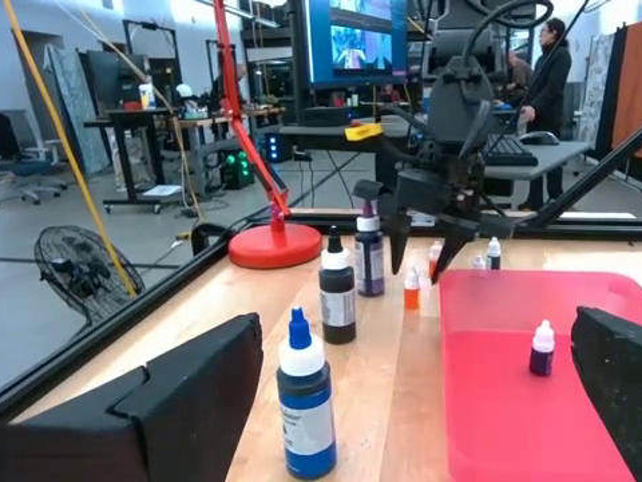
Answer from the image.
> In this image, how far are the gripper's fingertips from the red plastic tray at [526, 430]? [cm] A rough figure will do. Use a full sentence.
The distance separating the red plastic tray at [526, 430] from the fingertips is 28 centimetres.
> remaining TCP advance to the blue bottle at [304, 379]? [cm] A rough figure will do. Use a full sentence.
The forward distance from the fingertips along the tool axis to the blue bottle at [304, 379] is 13 centimetres.
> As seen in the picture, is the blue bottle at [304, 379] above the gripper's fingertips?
No.
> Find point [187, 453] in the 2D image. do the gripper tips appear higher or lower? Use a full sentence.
The gripper tips are higher in the 2D image.
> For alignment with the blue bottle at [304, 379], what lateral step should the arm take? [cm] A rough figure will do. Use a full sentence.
The left-right offset of the blue bottle at [304, 379] with respect to the end effector is 5 centimetres left.
